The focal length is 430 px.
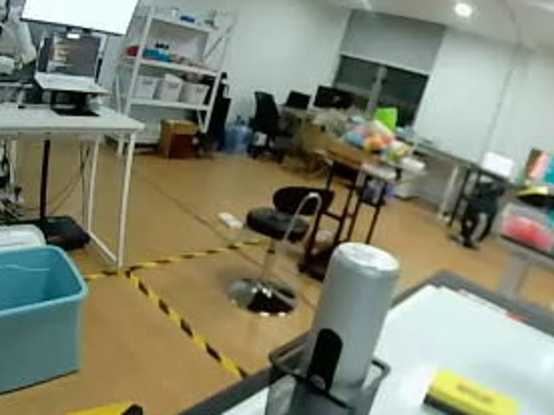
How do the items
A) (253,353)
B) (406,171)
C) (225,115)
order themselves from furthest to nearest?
(225,115) > (406,171) > (253,353)

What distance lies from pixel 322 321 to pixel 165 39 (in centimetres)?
498.3

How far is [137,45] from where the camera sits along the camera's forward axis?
165.82 inches

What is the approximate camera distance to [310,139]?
5.20 m

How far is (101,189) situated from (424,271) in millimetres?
2614

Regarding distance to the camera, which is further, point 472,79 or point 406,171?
point 472,79

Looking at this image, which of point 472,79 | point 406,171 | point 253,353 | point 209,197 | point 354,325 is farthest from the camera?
point 472,79

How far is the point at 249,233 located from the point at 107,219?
3.336 ft

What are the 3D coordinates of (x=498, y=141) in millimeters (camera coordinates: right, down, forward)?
(2538, -810, 4423)

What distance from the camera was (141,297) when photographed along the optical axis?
193.0 cm

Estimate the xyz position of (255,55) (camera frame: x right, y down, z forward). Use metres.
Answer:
(-0.357, -1.987, 5.377)

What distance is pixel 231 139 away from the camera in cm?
542.1

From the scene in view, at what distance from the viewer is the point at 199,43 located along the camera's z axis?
4.93 metres

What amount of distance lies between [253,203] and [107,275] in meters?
1.84

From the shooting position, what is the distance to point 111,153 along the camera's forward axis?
422.5 cm

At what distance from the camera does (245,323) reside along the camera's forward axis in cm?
194.0

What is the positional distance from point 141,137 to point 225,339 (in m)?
3.36

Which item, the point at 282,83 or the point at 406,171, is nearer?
the point at 406,171

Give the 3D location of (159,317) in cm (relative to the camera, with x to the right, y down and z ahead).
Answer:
(-54.4, 47.4, 181.7)

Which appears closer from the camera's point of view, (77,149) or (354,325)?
(354,325)

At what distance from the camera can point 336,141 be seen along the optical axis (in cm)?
245.5

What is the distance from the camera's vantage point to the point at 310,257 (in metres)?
2.60

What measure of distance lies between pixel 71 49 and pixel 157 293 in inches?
51.16
